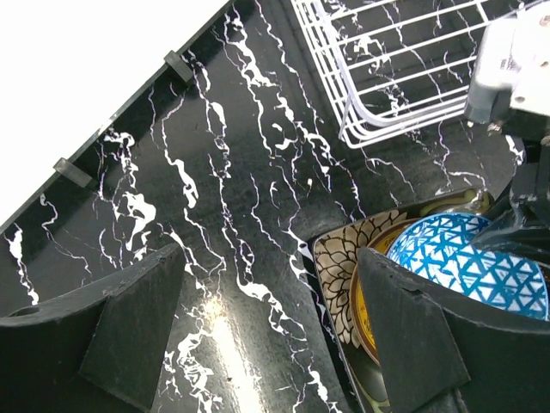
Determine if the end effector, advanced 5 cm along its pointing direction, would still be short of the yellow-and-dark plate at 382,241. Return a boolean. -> true
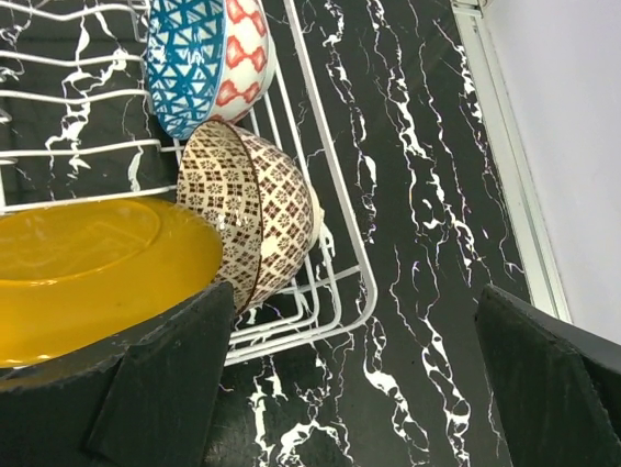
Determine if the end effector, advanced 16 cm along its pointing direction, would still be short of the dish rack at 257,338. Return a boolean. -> false
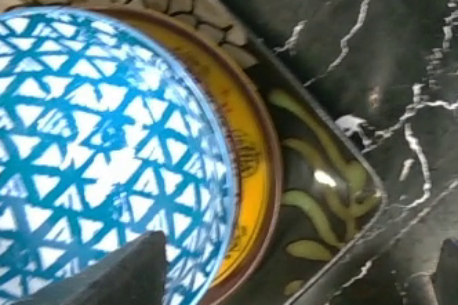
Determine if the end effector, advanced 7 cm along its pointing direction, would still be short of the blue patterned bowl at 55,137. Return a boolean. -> false
